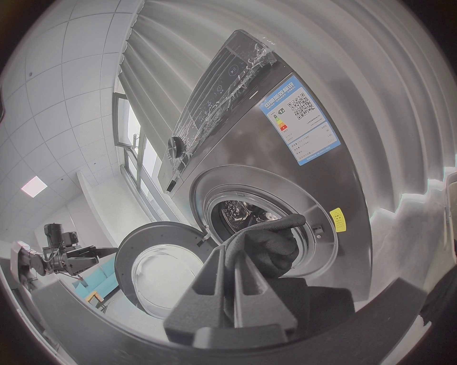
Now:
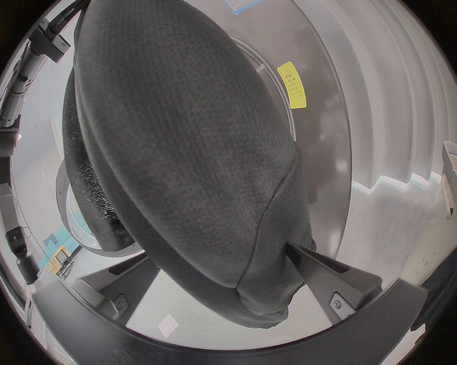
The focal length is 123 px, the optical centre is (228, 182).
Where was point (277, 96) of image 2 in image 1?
[327, 224]
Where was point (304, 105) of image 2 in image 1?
[344, 230]
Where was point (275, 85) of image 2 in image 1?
[326, 219]
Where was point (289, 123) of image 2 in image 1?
[334, 240]
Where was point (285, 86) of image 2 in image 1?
[333, 221]
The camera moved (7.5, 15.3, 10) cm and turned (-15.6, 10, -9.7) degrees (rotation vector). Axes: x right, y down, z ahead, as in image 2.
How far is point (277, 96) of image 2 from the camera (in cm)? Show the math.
Match in image 1: (327, 224)
Lens distortion: too large to triangulate
Depth ≈ 12.5 cm
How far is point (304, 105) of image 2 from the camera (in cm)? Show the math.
Match in image 1: (344, 230)
Lens distortion: too large to triangulate
Depth ≈ 11.3 cm
